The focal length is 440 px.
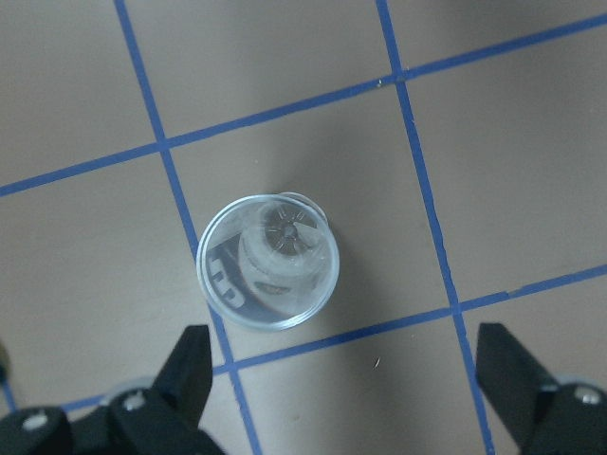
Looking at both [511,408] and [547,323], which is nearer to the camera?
[511,408]

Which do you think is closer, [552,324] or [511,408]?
[511,408]

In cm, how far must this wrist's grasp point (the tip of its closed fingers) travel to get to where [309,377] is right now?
32.4

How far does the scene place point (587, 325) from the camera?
45.3 centimetres

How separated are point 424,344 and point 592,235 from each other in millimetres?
201

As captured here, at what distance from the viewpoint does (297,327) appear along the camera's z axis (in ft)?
1.493

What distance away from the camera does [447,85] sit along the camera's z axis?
17.07 inches

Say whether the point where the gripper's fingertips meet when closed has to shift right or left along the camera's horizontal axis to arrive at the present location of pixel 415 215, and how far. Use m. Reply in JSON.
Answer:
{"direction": "right", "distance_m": 0.093}

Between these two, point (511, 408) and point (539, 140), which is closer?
point (511, 408)

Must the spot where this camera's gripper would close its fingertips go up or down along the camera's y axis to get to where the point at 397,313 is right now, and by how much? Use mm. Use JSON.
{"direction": "down", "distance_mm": 51}

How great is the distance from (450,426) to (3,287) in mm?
485

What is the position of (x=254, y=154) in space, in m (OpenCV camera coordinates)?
(-0.056, -0.071, 0.441)

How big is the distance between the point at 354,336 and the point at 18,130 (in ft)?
1.298

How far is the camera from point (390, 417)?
0.463m

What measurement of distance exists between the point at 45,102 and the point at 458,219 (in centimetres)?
42.6

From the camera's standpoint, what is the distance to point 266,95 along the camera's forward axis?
436mm

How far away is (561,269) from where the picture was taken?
44.9cm

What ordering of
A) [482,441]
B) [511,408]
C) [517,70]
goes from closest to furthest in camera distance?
[511,408]
[517,70]
[482,441]

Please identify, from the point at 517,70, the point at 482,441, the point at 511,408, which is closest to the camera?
the point at 511,408

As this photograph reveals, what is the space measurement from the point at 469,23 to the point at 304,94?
6.79 inches

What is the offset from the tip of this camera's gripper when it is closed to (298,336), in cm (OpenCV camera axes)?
(-2.5, 7.6, 29.7)

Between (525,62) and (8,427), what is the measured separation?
0.479m

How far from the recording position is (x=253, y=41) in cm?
43.1

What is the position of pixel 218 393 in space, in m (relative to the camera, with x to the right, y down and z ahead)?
(-0.097, 0.175, 0.463)

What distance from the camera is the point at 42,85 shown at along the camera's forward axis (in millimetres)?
436

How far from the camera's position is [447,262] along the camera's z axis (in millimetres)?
448

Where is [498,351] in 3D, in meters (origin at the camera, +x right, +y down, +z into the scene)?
(0.054, 0.036, 0.127)
